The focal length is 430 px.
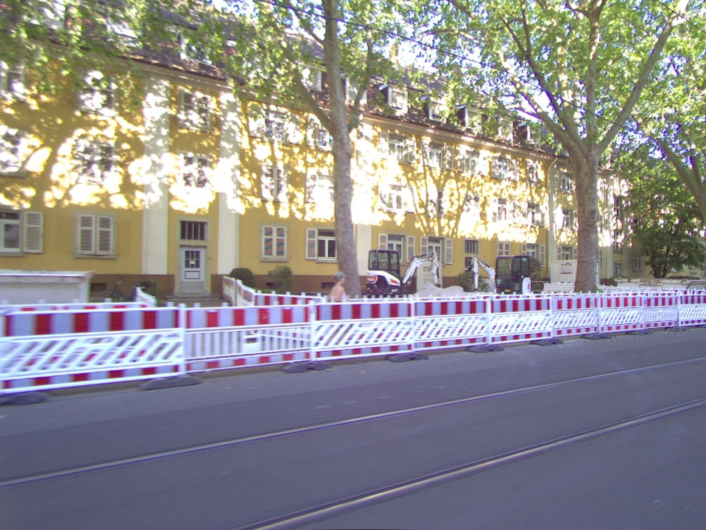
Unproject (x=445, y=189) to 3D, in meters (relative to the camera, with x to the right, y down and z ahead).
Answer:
(6.02, -4.71, 27.95)

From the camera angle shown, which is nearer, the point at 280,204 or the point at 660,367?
the point at 660,367

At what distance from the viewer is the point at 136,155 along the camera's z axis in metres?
19.5

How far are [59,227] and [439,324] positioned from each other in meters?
16.2

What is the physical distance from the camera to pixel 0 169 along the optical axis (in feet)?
56.6

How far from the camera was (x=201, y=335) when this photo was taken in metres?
6.56

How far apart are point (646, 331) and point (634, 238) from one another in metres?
32.8

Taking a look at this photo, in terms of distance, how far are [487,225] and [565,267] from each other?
636cm

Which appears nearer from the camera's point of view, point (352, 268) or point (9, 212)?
point (352, 268)

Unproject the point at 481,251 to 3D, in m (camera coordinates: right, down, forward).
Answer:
(8.78, -0.92, 29.39)

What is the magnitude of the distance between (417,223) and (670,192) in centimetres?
2357

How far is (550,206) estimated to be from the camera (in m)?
32.9

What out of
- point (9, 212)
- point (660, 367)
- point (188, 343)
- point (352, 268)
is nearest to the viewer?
point (188, 343)

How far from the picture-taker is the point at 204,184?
20.7m

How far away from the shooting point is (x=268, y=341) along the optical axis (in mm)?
7042

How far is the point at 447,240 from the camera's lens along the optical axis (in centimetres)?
2784

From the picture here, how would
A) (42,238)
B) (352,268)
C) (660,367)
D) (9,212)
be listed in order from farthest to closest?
(9,212) → (42,238) → (352,268) → (660,367)

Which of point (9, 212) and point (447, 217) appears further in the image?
point (447, 217)

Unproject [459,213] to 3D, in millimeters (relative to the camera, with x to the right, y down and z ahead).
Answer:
(7026, -3283, 28475)

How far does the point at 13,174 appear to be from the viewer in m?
17.4

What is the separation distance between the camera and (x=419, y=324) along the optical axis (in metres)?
10.3

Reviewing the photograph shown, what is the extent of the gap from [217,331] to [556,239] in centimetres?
3295

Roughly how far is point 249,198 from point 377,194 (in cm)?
746
